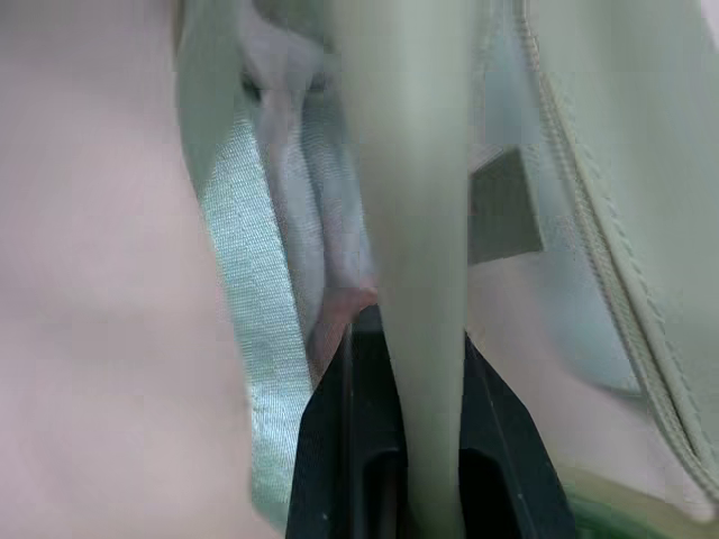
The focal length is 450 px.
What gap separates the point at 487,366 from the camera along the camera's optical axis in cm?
7.0

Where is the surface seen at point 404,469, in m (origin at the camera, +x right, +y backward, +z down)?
(0.007, -0.058, 0.026)

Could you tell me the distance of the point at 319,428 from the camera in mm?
62

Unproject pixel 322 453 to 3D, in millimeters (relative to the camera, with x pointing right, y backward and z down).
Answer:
(-4, -59, 25)

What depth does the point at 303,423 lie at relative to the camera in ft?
0.210

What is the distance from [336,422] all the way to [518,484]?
0.025 m

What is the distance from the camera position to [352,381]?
0.065 m

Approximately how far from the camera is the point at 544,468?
0.058m

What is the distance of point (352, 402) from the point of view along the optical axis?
0.063m

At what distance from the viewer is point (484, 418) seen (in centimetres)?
6.2

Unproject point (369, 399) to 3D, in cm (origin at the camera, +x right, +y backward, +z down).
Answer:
(0.2, -6.3, 1.8)

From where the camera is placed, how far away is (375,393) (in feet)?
0.208

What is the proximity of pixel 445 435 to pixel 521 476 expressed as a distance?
0.011 meters

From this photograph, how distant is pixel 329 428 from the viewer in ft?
0.202
